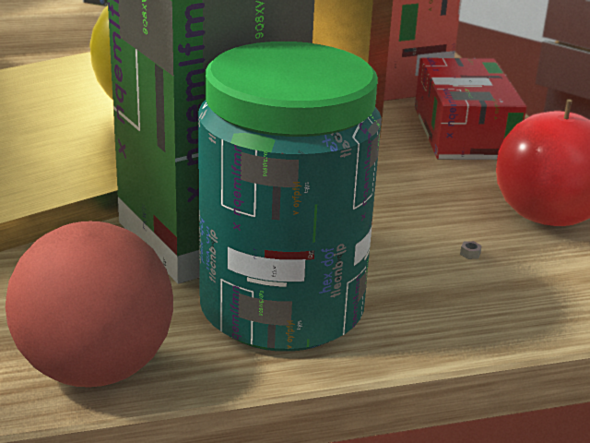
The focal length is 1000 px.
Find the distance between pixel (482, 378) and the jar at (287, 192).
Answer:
roughly 12.4 cm
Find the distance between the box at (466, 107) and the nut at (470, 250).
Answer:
roughly 12.0 cm
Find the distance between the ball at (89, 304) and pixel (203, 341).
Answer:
roughly 8.1 cm
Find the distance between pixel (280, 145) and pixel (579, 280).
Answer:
roughly 19.6 cm
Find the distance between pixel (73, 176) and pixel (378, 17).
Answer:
roughly 20.1 cm
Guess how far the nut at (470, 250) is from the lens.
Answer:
roughly 51.1 cm
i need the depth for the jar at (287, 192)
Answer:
roughly 39.3 cm
